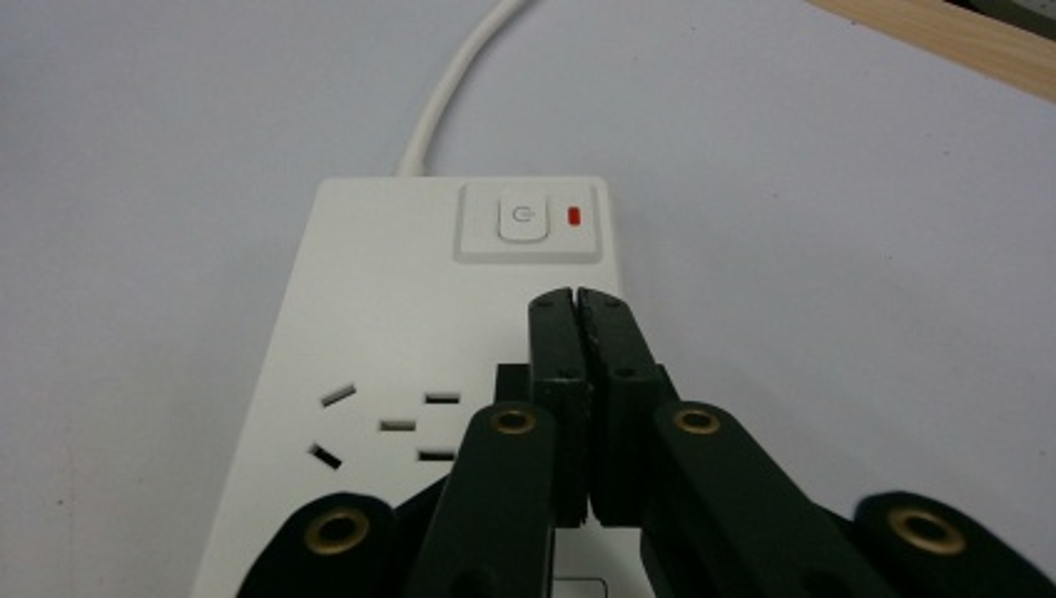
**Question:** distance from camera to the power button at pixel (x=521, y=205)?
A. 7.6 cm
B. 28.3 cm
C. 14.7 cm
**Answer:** C

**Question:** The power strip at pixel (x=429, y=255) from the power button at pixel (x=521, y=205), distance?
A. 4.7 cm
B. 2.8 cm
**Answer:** B

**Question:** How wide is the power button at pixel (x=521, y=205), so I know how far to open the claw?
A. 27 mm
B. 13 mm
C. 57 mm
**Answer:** B

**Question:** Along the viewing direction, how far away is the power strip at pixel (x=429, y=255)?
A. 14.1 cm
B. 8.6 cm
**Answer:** A

